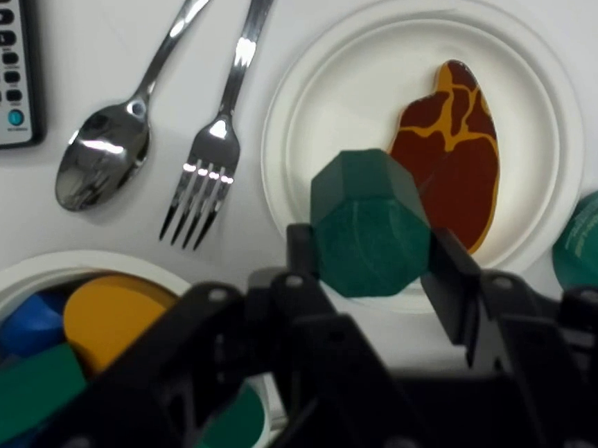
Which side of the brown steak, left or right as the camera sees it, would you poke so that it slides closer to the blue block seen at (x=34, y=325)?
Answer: right
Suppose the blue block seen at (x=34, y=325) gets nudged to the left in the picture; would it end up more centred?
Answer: no
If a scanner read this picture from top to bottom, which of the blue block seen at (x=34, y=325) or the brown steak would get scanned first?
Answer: the brown steak
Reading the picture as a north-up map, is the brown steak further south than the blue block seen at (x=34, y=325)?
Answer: no
